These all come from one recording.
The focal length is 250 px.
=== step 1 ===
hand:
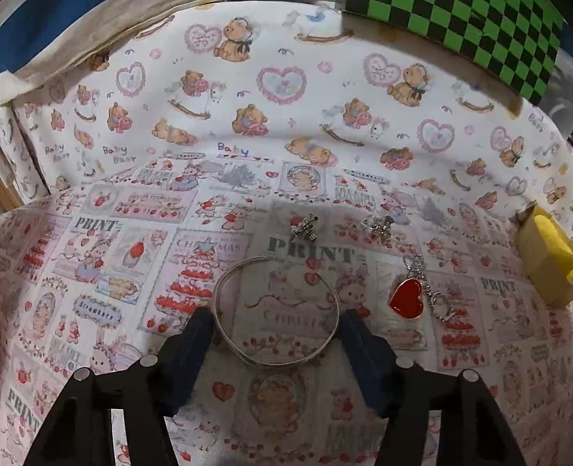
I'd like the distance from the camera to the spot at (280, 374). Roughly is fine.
10 centimetres
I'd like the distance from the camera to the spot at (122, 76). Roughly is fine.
15 centimetres
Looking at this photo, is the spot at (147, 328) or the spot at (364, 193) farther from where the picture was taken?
the spot at (364, 193)
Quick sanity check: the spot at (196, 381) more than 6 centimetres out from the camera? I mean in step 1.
yes
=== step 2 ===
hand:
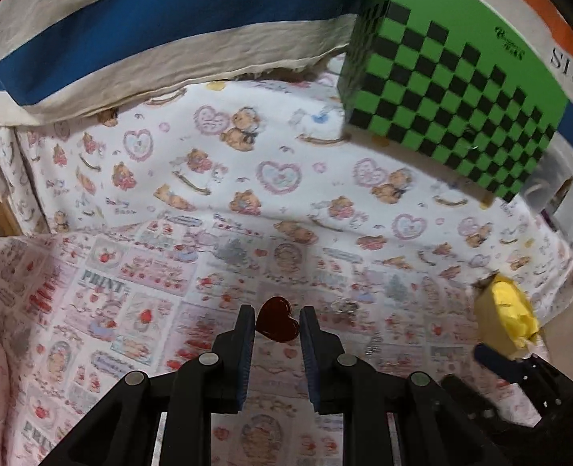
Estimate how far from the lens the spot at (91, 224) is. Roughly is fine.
26 centimetres
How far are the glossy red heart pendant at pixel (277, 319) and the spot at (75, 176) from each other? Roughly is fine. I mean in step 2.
29 centimetres
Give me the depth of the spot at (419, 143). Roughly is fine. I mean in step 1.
18 centimetres
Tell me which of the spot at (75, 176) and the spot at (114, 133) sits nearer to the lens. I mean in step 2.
the spot at (114, 133)
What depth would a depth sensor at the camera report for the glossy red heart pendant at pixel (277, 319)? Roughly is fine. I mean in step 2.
12 centimetres
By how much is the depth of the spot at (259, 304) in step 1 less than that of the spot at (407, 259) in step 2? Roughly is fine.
13 centimetres
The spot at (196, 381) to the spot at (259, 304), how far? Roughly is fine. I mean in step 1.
5 centimetres
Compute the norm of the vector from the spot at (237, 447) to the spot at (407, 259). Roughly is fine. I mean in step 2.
25 centimetres
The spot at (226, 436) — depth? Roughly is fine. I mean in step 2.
11 centimetres
